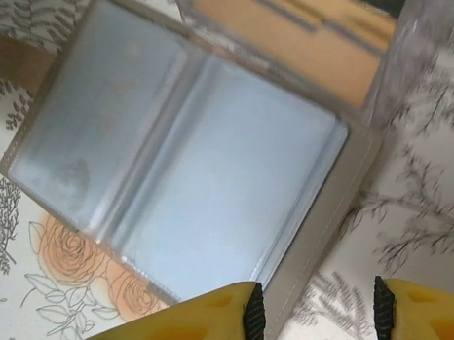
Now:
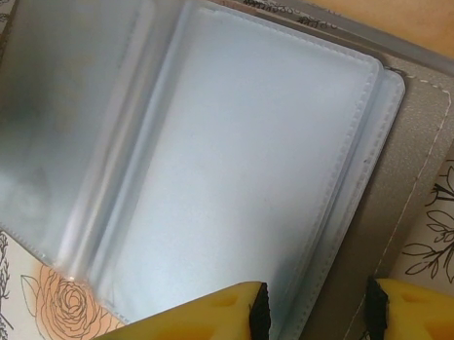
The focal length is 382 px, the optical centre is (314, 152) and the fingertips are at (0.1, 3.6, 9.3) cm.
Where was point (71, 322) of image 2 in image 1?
[69, 259]
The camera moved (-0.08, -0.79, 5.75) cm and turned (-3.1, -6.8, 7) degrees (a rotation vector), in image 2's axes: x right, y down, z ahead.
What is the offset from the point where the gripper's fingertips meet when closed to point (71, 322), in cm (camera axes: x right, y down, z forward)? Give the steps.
Same point in image 1: (69, 259)
Lens distortion: small
Without the rotation = (69, 259) rotated by (3.1, 6.8, -7) degrees = (144, 255)
Parallax in x = 144 - 71 = 73 px
Pixels from centre = 144 - 314 = -170 px
Depth = (focal length * move right - pixels from centre * move ahead) / parallax = (382 * (-0.08) - (-170) * 5.75) / 73 = (-30.56 - (-977.5)) / 73 = 946.94 / 73 = 13.0 cm
Right of the camera ≈ -8.4 cm
Down from the camera ≈ 5.9 cm
Offset = (right, down, depth) - fingertips = (-8.4, 5.9, 13.0) - (0.1, 3.6, 9.3) = (-8.5, 2.3, 3.7) cm
Is that point where the fingertips would close? no
